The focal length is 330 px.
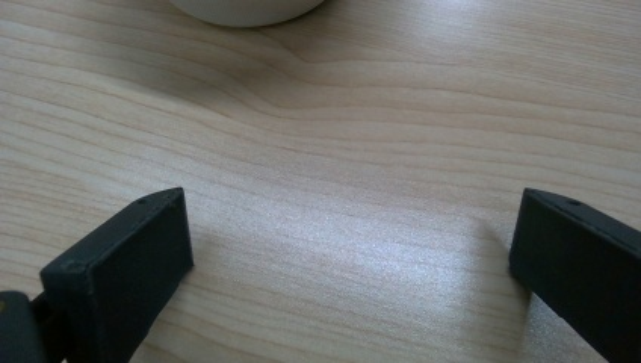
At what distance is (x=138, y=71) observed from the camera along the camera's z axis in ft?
0.43

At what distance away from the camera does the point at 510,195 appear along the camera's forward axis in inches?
4.19

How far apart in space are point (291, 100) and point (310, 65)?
0.02 m

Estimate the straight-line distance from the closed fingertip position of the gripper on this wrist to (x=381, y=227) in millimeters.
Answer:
17

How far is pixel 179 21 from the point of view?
14.3 centimetres

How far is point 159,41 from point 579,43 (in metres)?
0.18

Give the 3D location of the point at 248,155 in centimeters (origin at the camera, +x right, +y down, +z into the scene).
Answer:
(-2.5, -0.9, 11.3)

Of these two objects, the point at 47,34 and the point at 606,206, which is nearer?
the point at 606,206

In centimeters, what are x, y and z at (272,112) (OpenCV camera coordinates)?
(-1.7, -2.5, 12.1)

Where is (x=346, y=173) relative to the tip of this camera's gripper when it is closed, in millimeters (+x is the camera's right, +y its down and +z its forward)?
(0, -9, -2)

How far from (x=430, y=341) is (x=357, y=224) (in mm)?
37

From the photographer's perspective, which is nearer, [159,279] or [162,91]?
[159,279]

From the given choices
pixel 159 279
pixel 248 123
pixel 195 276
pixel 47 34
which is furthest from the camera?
pixel 47 34

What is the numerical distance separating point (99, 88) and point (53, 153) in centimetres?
3.0

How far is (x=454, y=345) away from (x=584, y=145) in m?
0.08

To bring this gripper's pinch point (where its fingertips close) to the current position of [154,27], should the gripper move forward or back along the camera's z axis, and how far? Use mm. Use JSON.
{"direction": "forward", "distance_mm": 30}

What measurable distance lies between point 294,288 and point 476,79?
10.4 centimetres

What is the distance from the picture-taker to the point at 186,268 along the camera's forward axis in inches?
3.59

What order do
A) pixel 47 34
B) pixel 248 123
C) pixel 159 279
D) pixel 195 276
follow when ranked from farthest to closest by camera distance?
1. pixel 47 34
2. pixel 248 123
3. pixel 195 276
4. pixel 159 279

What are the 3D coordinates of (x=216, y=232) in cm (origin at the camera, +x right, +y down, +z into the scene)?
(-3.2, 1.6, 10.2)

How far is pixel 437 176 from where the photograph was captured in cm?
11.0

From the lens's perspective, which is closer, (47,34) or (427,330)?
(427,330)

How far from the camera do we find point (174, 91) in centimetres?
12.6

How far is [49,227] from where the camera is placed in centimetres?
10.2

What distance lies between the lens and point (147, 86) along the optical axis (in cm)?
12.7

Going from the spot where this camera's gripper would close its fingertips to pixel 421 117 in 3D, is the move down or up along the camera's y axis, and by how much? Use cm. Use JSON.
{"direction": "up", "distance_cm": 3.0}

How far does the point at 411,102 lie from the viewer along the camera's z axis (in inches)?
4.84
